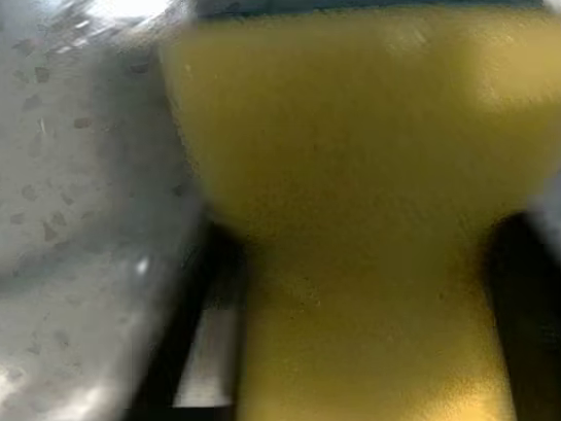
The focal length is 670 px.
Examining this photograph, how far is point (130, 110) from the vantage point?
0.135 metres

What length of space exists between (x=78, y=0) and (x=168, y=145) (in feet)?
0.105

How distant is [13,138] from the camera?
5.38 inches

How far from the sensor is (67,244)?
0.149 m

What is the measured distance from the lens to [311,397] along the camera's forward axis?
13.3cm

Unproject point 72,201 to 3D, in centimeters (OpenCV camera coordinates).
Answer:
(-4.4, -0.2, 14.4)

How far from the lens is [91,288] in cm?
15.5

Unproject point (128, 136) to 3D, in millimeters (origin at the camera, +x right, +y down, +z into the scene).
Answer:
(-30, -15, 138)

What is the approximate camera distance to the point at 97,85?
132 millimetres

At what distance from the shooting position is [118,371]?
0.167 meters

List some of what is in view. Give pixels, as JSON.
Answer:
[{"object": "yellow sponge", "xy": [374, 241]}]

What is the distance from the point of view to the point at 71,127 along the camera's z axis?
13.6 centimetres

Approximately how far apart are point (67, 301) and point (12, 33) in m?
0.061

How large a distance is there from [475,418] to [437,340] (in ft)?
0.072
